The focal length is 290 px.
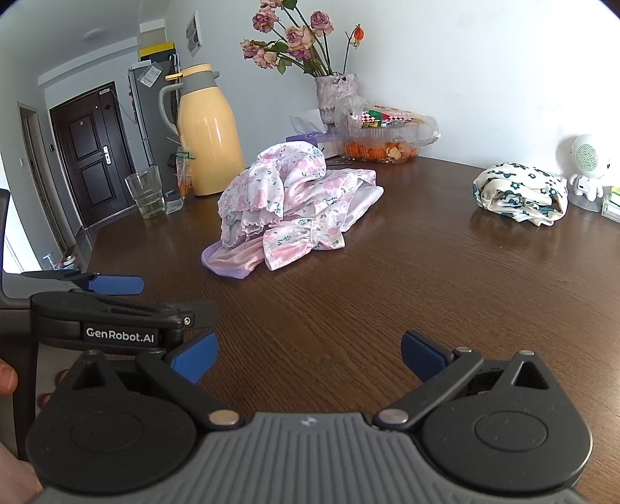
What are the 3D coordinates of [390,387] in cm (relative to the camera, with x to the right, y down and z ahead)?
(5.0, 7.8, 16.6)

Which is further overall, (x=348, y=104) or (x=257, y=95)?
(x=257, y=95)

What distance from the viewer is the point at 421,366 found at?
0.344 feet

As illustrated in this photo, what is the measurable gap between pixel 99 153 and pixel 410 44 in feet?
15.538

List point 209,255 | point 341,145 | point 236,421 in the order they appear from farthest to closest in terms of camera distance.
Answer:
point 341,145 → point 209,255 → point 236,421

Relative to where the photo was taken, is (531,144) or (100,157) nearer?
(531,144)

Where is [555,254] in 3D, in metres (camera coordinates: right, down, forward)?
(0.279, -0.010, 0.244)

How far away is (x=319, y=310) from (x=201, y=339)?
14.1cm

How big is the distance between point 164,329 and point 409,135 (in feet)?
1.963

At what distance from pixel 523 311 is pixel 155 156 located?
10.515 ft

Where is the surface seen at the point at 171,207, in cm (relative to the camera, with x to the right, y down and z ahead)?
(-32.3, -12.8, 60.9)

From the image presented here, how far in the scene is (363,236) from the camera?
0.343m

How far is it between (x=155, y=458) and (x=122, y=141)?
4.943 m

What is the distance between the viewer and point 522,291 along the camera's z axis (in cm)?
21.1

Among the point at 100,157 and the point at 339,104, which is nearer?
the point at 339,104

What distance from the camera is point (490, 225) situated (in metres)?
0.321

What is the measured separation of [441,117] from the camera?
1.900 ft

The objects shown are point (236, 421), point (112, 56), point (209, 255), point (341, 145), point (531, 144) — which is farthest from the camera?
point (112, 56)

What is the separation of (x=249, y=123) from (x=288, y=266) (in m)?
1.383

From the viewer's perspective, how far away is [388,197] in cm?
44.3

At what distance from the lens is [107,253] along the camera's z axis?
455 millimetres

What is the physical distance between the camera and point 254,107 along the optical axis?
131.5 cm

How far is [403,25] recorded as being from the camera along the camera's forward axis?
1.668ft
